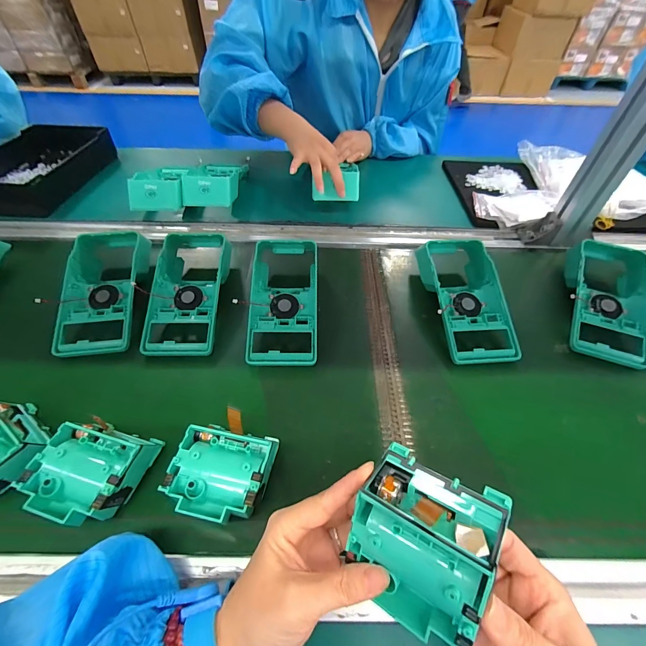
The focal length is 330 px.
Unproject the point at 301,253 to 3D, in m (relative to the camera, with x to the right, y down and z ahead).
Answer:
(-0.031, -0.100, 0.474)

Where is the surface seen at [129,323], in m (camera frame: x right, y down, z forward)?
(-0.231, 0.001, 0.390)

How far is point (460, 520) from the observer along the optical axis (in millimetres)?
178

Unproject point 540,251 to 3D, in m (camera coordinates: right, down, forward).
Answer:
(0.354, -0.116, 0.540)

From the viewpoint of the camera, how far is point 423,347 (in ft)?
1.29

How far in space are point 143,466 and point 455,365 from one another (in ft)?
1.09

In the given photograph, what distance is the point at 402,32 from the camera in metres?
0.65

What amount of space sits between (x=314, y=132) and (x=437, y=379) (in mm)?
448

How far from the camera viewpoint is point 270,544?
0.20m

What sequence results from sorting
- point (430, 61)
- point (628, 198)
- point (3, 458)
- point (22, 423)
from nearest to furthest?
point (3, 458)
point (22, 423)
point (628, 198)
point (430, 61)

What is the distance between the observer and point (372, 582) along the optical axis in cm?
18.4

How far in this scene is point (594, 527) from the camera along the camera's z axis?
0.898 ft

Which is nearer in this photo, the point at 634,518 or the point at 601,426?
the point at 634,518

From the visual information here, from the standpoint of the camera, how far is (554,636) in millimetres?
171

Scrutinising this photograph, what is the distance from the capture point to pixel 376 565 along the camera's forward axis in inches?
7.43

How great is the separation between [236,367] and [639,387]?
45.7 centimetres

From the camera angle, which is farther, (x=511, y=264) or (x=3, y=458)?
(x=511, y=264)

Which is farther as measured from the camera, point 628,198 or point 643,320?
point 628,198

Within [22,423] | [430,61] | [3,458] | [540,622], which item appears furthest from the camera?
[430,61]

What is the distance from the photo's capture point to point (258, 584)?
0.622 ft

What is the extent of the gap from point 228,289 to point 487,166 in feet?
1.96

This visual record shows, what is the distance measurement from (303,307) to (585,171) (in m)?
0.44

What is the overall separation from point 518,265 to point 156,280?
1.734 feet
